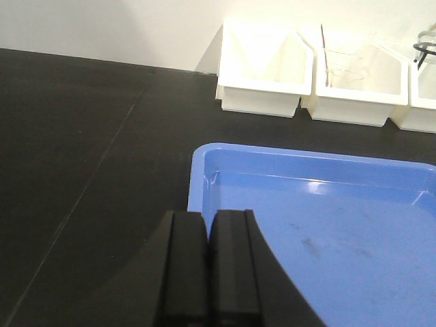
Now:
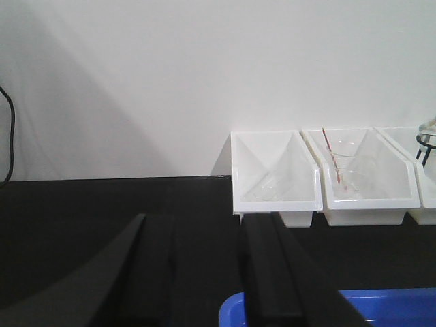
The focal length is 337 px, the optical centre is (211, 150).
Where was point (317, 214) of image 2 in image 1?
[301, 109]
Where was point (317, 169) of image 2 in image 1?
[311, 53]
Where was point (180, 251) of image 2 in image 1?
[155, 118]
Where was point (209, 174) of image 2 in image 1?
[193, 69]
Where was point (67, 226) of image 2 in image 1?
[33, 85]
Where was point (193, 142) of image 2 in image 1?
[181, 28]
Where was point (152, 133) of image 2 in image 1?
[137, 10]
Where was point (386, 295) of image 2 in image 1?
[365, 160]
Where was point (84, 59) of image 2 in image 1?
out of view
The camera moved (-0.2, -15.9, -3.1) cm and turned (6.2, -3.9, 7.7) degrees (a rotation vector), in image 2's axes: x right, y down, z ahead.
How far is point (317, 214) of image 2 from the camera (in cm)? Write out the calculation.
Same point in image 1: (301, 109)
Lens distortion: small
Corrected for the turn = (301, 109) rotated by (-6.2, 3.9, -7.7) degrees = (321, 132)
Shift in y = 132 − 214 = -82 px
Pixels from centre = 132 − 150 = -18 px
Depth = (focal length × move down − pixels from centre × move ahead) ÷ shift = (337 × (-15.9) − (-18) × (-3.1)) ÷ (-82) = (-5358.3 − 55.8) ÷ (-82) = -5414.1 ÷ (-82) = 66.0 cm
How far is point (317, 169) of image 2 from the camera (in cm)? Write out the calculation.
Same point in image 1: (311, 53)
Lens distortion: small
Corrected for the turn = (311, 53) rotated by (-6.2, 3.9, -7.7) degrees = (322, 76)
Shift in y = 76 − 169 = -93 px
Pixels from centre = 76 − 150 = -74 px
Depth = (focal length × move down − pixels from centre × move ahead) ÷ shift = (337 × (-15.9) − (-74) × (-3.1)) ÷ (-93) = (-5358.3 − 229.4) ÷ (-93) = -5587.7 ÷ (-93) = 60.1 cm
